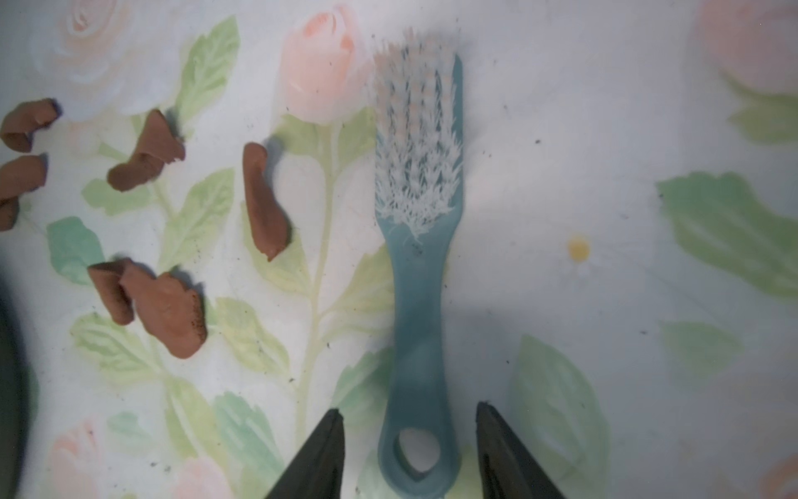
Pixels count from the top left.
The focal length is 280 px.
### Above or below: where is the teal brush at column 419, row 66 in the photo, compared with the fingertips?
above

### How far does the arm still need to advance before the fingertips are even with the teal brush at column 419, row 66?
3.0 inches

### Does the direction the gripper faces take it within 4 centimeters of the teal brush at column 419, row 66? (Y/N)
N

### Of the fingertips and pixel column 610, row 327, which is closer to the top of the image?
pixel column 610, row 327

